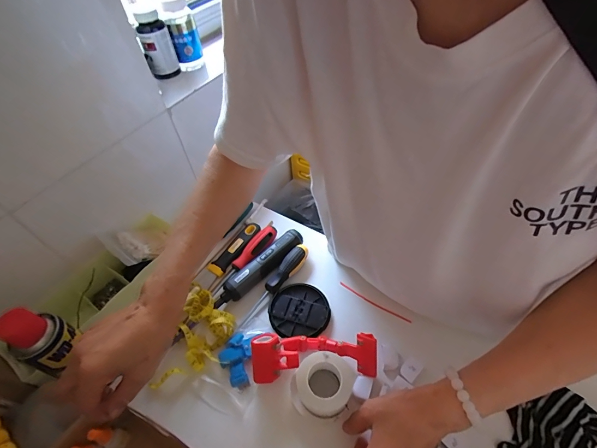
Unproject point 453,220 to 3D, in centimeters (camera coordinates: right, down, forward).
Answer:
(12.2, -0.2, 25.1)

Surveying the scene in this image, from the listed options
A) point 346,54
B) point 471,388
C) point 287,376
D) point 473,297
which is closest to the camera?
point 346,54

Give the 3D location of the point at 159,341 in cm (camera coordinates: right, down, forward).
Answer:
(-13.6, 11.4, 31.2)

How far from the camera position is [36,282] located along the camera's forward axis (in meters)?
0.438

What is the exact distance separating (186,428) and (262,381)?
4.09 inches

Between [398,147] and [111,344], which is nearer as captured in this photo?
[398,147]

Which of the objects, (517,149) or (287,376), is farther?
(287,376)

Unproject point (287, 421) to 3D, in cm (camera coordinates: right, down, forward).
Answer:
(-1.3, 24.8, 40.2)

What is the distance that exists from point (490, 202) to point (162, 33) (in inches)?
22.05

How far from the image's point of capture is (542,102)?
16.5cm

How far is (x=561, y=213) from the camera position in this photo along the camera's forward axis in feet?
0.655

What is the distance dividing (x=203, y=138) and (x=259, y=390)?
1.445 ft

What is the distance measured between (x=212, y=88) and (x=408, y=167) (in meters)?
0.457

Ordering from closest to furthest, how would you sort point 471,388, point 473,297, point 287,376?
point 471,388, point 473,297, point 287,376

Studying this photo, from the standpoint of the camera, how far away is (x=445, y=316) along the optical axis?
0.388 m

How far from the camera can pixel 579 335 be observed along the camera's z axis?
256mm

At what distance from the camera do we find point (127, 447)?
380 mm

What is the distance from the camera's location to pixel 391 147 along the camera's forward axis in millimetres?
246

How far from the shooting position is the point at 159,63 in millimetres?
540

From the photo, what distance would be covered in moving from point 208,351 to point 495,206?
39.9cm

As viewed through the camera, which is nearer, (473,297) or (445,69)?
(445,69)

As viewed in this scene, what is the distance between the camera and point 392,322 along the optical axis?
0.482 metres
